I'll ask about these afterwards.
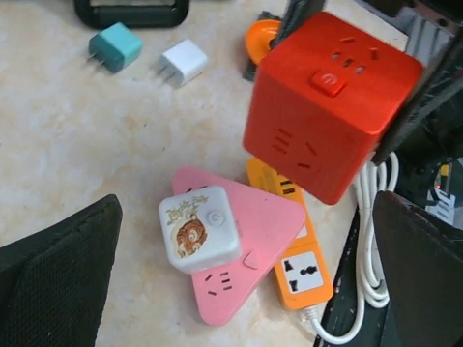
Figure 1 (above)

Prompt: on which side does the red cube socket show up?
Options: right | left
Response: right

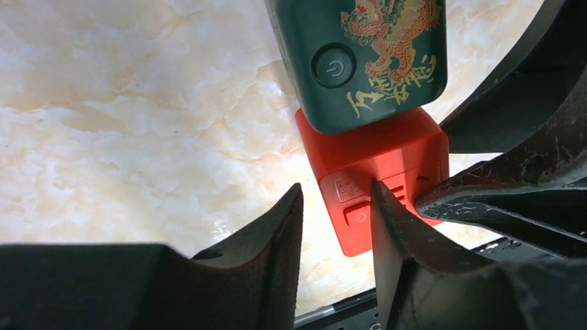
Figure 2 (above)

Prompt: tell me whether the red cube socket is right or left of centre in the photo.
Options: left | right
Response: right

